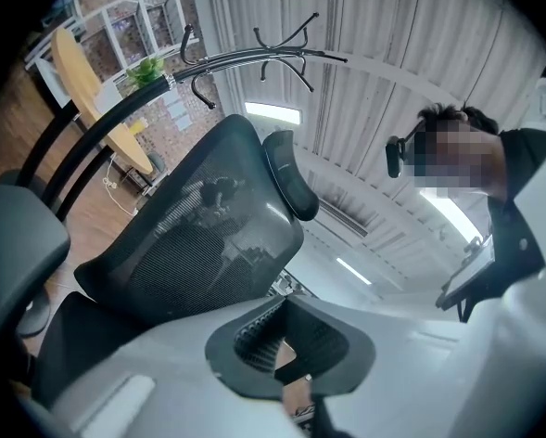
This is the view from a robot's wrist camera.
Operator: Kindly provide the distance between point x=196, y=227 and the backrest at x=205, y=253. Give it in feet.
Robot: Approx. 0.2 feet
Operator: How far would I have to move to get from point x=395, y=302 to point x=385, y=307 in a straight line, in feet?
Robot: Approx. 1.3 feet
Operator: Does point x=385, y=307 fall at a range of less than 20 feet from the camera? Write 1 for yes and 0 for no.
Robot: 1
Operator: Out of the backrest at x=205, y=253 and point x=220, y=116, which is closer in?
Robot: The backrest at x=205, y=253
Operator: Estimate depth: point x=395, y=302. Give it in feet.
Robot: Approx. 7.7 feet
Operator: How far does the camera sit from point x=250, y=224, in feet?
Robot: Approx. 1.2 feet
